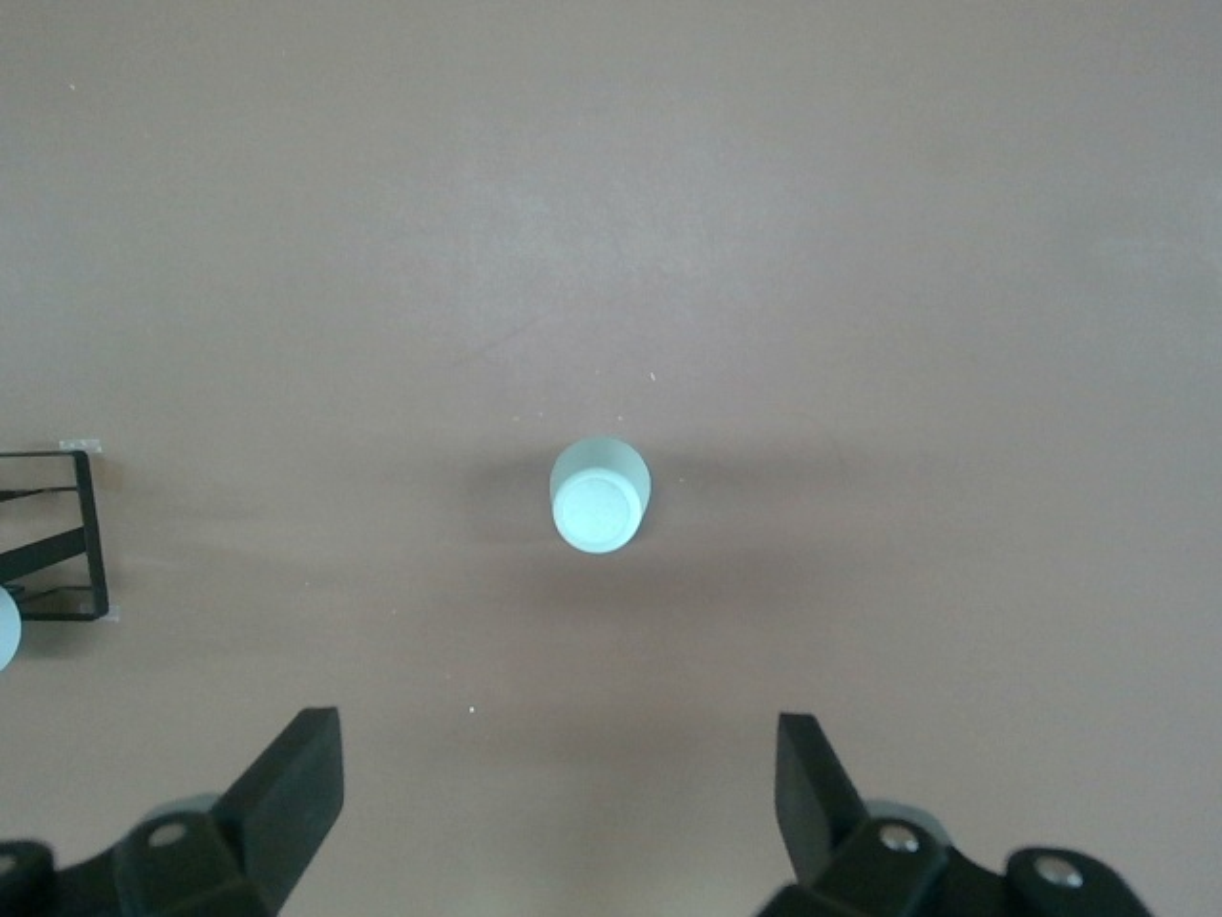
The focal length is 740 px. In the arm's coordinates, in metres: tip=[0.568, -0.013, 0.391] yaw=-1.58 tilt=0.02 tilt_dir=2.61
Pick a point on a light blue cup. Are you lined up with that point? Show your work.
Light blue cup: pixel (600, 476)
Going straight down, the gripper lands at: (600, 489)
Offset right in the picture ≈ 0.000 m
Offset up in the picture ≈ 0.008 m
Picture right, in the arm's axes = (cos(yaw), sin(yaw)) = (cos(-1.58), sin(-1.58)) = (-0.009, -1.000)
Picture up, in the arm's axes = (-sin(yaw), cos(yaw)) = (1.000, -0.009)
Move = offset right × picture right + offset up × picture up = 0.000 × (-0.009, -1.000) + 0.008 × (1.000, -0.009) = (0.008, 0.000) m
Target = tip + move = (0.568, -0.013) + (0.008, 0.000) = (0.576, -0.013) m
Distance to move = √(0.008² + 0.000²) = 0.008 m
Lined up (within 0.02 m)? 0.008 < 0.02, so yes
